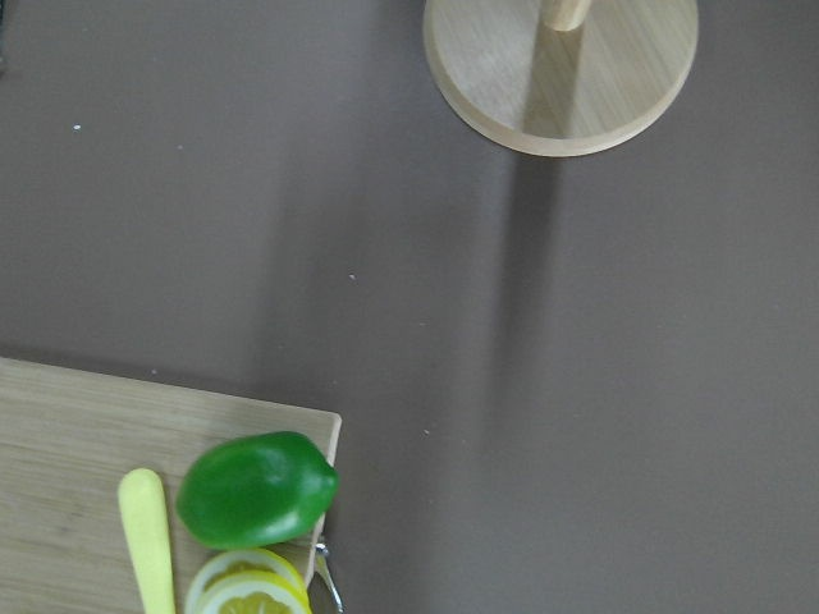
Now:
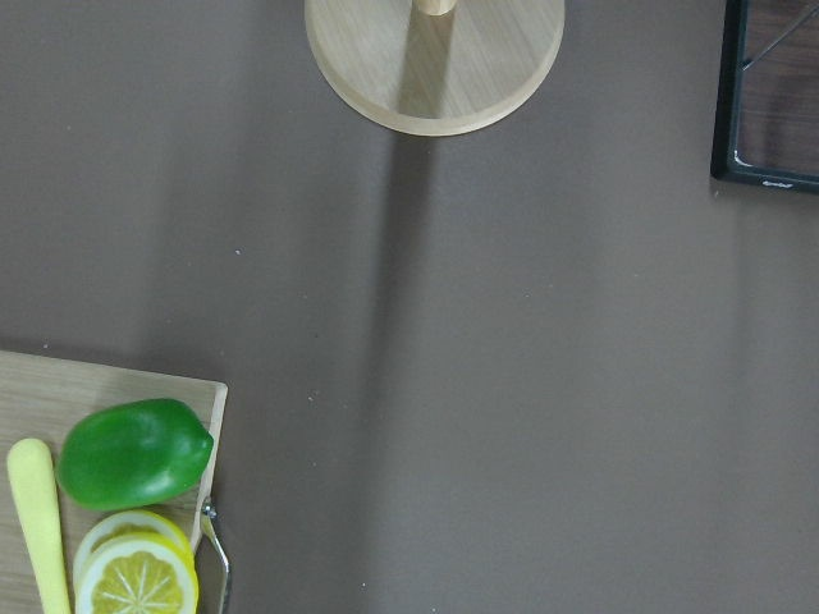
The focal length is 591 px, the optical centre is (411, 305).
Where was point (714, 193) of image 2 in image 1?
out of view
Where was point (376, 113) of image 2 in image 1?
[499, 133]
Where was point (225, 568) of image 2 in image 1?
[339, 608]
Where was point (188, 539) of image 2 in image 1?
[303, 578]
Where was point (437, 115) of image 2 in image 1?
[564, 135]
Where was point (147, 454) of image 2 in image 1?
[275, 492]
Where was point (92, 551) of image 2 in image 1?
[205, 590]
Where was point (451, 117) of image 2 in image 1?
[579, 137]
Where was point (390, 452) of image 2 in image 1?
[512, 492]
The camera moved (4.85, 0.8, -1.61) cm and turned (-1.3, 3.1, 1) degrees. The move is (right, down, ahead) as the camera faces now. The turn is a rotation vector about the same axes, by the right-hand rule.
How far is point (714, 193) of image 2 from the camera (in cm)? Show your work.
Same point in image 1: out of view, so can't triangulate
Estimated depth ≈ 34.2 cm
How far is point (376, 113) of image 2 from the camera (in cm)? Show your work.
Same point in image 1: (499, 133)
Lens distortion: small
With the camera's turn undone = (499, 133) rotated by (1.3, -3.1, -1) degrees = (464, 118)
Shift in x = 464 - 376 = 88 px
Pixels from centre = 464 - 411 = 53 px
Depth = (focal length * move right - pixels from centre * move ahead) / shift = (591 * 4.85 - 53 * (-1.61)) / 88 = (2866.35 - (-85.33)) / 88 = 2951.68 / 88 = 33.5 cm
